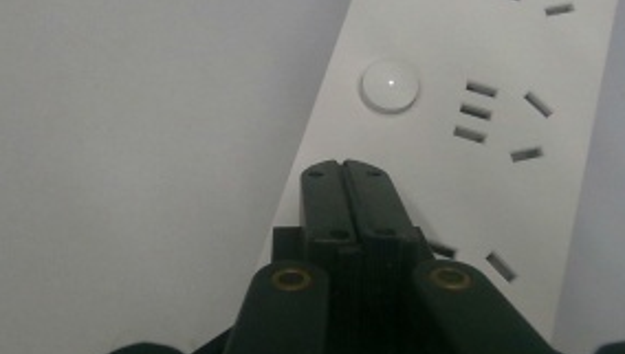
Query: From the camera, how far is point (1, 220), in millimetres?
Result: 140 mm
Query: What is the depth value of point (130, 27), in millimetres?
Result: 159 mm
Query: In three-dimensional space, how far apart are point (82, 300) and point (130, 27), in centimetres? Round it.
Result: 9 cm
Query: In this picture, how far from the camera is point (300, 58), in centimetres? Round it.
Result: 16 cm
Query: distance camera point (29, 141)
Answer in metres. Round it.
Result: 0.15 m
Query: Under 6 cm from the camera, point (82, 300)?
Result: no
